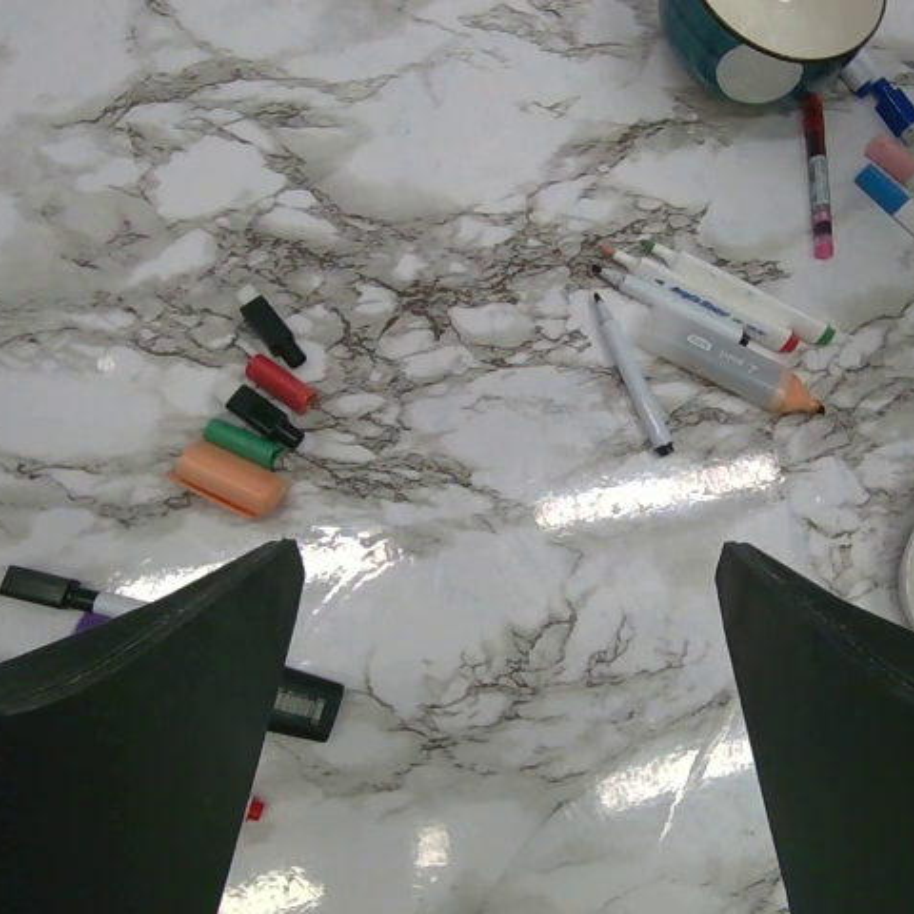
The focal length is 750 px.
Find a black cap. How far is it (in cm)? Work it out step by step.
Position in the image: (244, 404)
Edges: (233, 394), (299, 442)
Size in the image = √((299 − 233)² + (442 − 394)²) = 82 px
Physical size ≈ 3.4 cm
Distance from the camera = focal length × physical size / size in the image = 750 × 3.4 / 82 = 31.1 cm
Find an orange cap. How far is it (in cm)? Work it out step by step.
Position in the image: (206, 471)
Edges: (180, 457), (278, 504)
Size in the image = √((278 − 180)² + (504 − 457)²) = 109 px
Physical size ≈ 4.3 cm
Distance from the camera = focal length × physical size / size in the image = 750 × 4.3 / 109 = 29.6 cm
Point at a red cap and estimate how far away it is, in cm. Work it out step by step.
Position in the image: (265, 372)
Edges: (248, 362), (311, 405)
Size in the image = √((311 − 248)² + (405 − 362)²) = 76 px
Physical size ≈ 3.3 cm
Distance from the camera = focal length × physical size / size in the image = 750 × 3.3 / 76 = 32.6 cm
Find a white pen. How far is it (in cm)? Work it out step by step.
Position in the image: (617, 343)
Edges: (594, 294), (668, 453)
Size in the image = √((668 − 594)² + (453 − 294)²) = 175 px
Physical size ≈ 8.6 cm
Distance from the camera = focal length × physical size / size in the image = 750 × 8.6 / 175 = 36.9 cm
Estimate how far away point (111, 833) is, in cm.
8.5
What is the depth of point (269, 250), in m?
0.345
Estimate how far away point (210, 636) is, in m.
0.110
